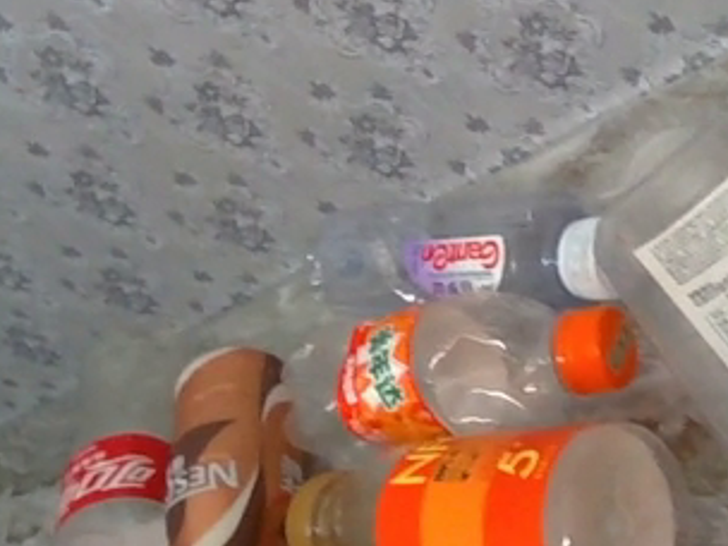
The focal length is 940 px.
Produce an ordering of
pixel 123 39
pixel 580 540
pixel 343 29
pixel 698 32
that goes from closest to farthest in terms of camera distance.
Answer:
1. pixel 580 540
2. pixel 698 32
3. pixel 343 29
4. pixel 123 39

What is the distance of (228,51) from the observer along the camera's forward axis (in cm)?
51.3

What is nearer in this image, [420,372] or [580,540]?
[580,540]

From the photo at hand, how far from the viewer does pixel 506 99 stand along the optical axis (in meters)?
0.500

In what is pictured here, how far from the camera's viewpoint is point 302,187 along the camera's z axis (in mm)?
576

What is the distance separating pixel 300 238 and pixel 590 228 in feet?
0.951

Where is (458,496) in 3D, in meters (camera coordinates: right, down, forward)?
(0.029, 0.067, 0.279)

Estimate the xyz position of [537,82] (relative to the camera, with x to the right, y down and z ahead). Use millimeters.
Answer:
(92, -101, 489)

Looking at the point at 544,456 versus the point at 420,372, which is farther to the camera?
the point at 420,372

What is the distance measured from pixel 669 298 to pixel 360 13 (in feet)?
0.864

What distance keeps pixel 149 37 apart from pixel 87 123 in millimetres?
80

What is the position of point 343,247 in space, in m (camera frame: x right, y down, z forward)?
(-0.009, -0.013, 0.483)

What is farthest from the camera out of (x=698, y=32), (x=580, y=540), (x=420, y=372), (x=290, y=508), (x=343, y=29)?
(x=343, y=29)

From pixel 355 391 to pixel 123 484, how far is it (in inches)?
6.03

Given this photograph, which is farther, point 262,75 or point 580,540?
point 262,75

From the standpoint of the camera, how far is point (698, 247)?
28.5cm

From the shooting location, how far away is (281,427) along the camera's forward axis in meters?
0.422

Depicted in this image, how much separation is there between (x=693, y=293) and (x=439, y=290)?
13.2cm

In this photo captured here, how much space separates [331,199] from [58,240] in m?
0.194

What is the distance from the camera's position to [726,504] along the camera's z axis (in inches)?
11.06

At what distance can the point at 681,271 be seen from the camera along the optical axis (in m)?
0.283

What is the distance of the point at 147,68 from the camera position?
0.531m

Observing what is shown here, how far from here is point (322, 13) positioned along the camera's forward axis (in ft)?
1.587
